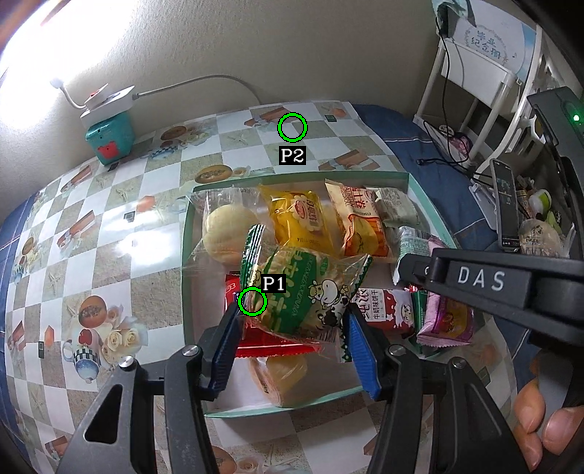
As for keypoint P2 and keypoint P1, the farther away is keypoint P2.
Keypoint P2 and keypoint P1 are 35 centimetres apart.
